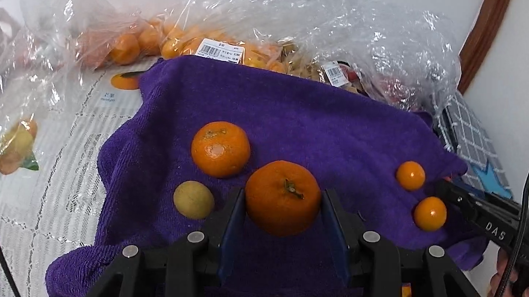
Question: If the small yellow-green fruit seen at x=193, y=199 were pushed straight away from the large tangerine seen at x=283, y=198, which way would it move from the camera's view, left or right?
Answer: left

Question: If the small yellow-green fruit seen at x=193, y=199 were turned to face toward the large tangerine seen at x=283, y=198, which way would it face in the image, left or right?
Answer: right

